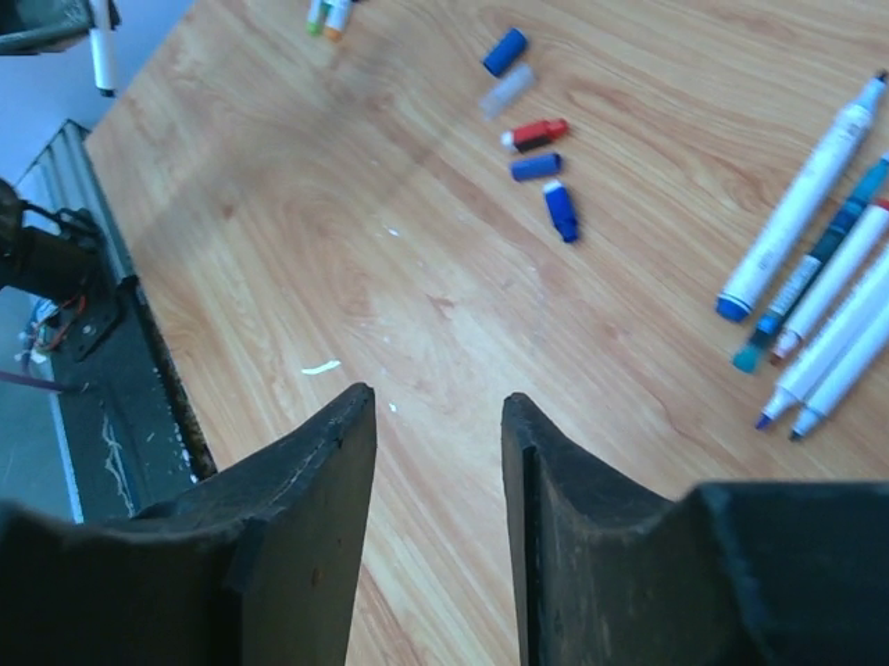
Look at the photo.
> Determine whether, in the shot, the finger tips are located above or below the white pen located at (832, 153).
below
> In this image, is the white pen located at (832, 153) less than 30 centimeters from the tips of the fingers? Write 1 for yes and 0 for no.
1
